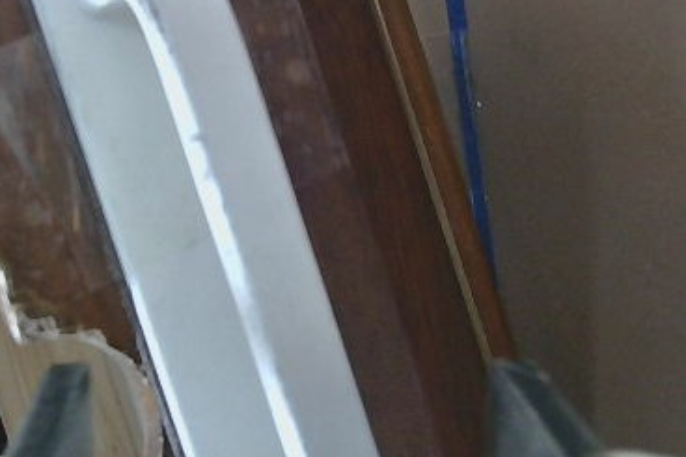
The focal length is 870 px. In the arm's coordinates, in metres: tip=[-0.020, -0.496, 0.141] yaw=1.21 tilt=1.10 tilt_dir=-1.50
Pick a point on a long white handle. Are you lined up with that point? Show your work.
Long white handle: pixel (230, 342)
Spot straight below the gripper: (288, 381)
Gap right in the picture ≈ -0.010 m
Gap up in the picture ≈ 0.006 m
Picture right, in the arm's axes = (cos(yaw), sin(yaw)) = (cos(1.21), sin(1.21)) = (0.353, 0.936)
Picture up, in the arm's axes = (-sin(yaw), cos(yaw)) = (-0.936, 0.353)
Move = gap right × picture right + gap up × picture up = -0.010 × (0.353, 0.936) + 0.006 × (-0.936, 0.353) = (-0.009, -0.007) m
New position = tip + move = (-0.020, -0.496) + (-0.009, -0.007) = (-0.029, -0.503) m
Distance to move = √((-0.009)² + (-0.007)²) = 0.011 m
Lined up (within 0.02 m)? 0.011 < 0.02, so yes
